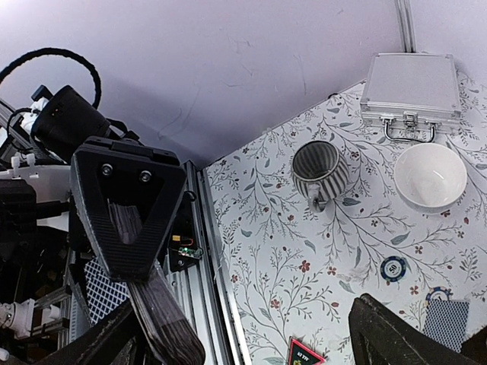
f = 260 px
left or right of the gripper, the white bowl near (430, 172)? Right
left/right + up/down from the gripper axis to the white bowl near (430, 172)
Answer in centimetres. 30.2cm right, then 4.9cm down
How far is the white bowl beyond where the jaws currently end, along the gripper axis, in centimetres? 25.7cm
